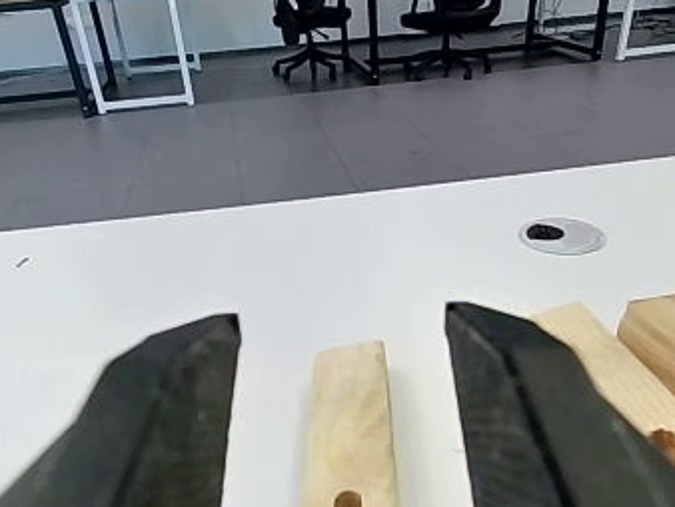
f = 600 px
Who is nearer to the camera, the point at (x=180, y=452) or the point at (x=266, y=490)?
point at (x=180, y=452)

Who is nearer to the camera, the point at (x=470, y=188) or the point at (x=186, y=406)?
point at (x=186, y=406)

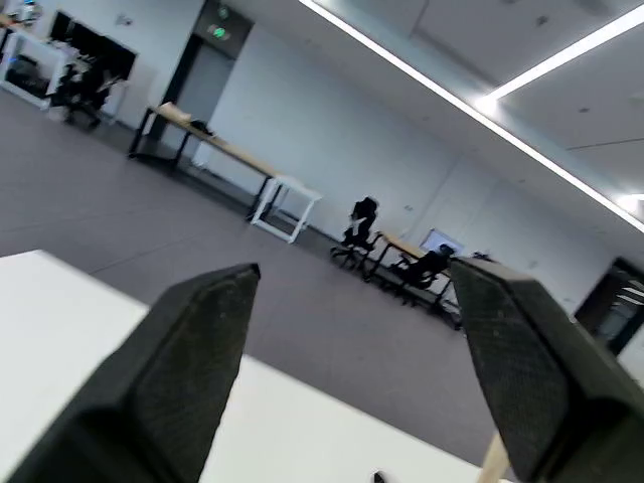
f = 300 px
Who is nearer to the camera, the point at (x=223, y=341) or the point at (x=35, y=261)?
point at (x=223, y=341)

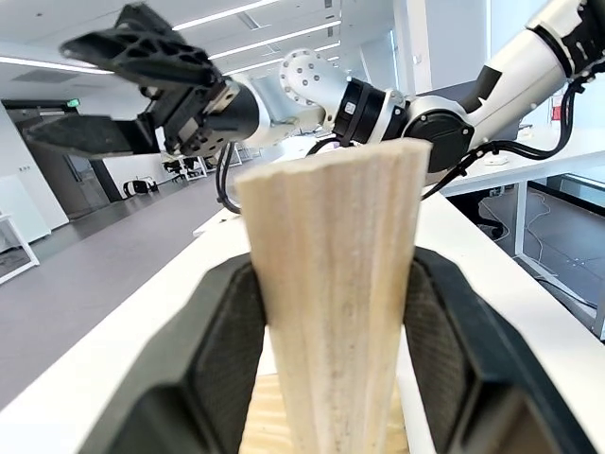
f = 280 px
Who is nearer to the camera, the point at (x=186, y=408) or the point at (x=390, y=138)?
point at (x=186, y=408)

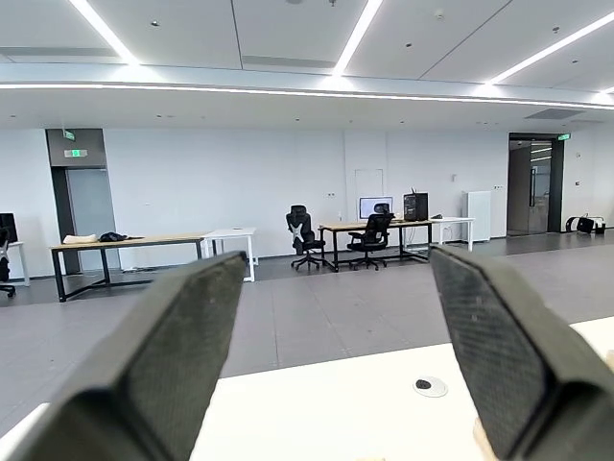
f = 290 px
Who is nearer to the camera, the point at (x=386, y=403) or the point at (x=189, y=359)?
point at (x=189, y=359)

